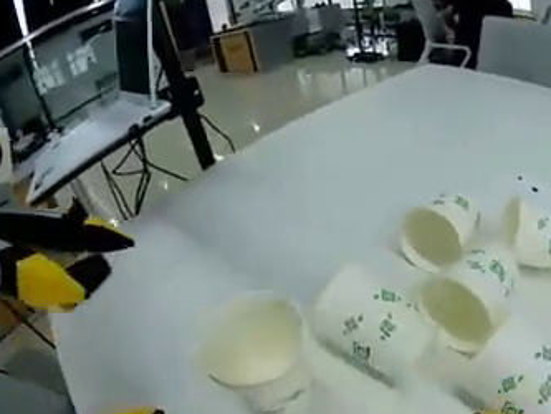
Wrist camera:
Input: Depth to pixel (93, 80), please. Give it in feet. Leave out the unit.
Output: 15.8
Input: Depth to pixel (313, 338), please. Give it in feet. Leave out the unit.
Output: 0.9
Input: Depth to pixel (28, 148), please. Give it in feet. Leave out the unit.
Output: 5.4
